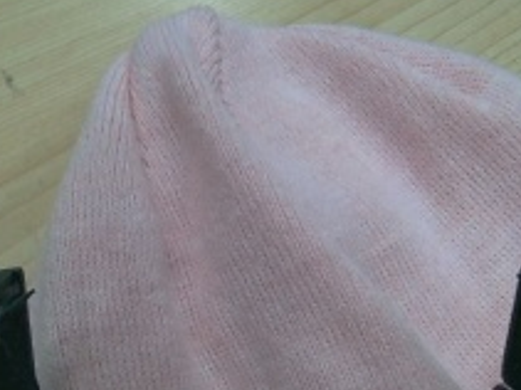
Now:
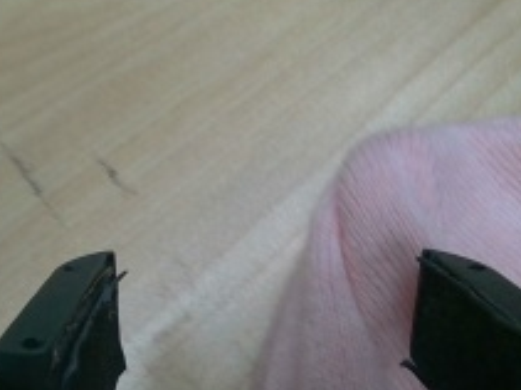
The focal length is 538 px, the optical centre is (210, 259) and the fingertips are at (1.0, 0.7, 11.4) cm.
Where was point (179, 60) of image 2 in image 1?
[83, 11]
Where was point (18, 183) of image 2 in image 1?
out of view
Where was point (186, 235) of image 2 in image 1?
[53, 126]
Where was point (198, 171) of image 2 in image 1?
[78, 83]
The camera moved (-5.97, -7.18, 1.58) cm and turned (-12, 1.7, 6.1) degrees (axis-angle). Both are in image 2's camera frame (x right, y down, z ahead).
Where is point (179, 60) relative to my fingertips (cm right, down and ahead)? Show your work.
In image 1: (83, 11)
Lens distortion: small
With the camera's turn undone = (83, 11) rotated by (12, -1.7, -6.1) degrees = (12, -127)
Parallax in y = -127 − 60 = -187 px
Pixels from centre = -127 − 259 = -386 px
Depth = (focal length × move down − pixels from centre × move ahead) ÷ parallax = (538 × (-7.18) − (-386) × 1.58) ÷ (-187) = (-3862.84 − (-609.88)) ÷ (-187) = -3252.96 ÷ (-187) = 17.4 cm
Right of the camera = (x − centre x) × depth ÷ focal length = (179 − 210) × 17.4 ÷ 538 = -1.0 cm
Down from the camera = (y − centre y) × depth ÷ focal length = (60 − 259) × 17.4 ÷ 538 = -6.4 cm
From the fingertips = (right, down, depth) − fingertips = (-1.0, -6.4, 17.4) − (1.0, 0.7, 11.4) = (-2.0, -7.1, 6.0) cm
Is that point where the fingertips would close? no
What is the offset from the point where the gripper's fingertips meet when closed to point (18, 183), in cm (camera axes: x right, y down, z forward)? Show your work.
In image 1: out of view, so can't triangulate
Depth ≈ 16.3 cm
Right of the camera = (x − centre x) × depth ÷ focal length = (18 − 210) × 16.3 ÷ 538 = -5.8 cm
Down from the camera = (y − centre y) × depth ÷ focal length = (183 − 259) × 16.3 ÷ 538 = -2.3 cm
From the fingertips = (right, down, depth) − fingertips = (-5.8, -2.3, 16.3) − (1.0, 0.7, 11.4) = (-6.8, -3.0, 4.9) cm
Is that point where the fingertips would close? no
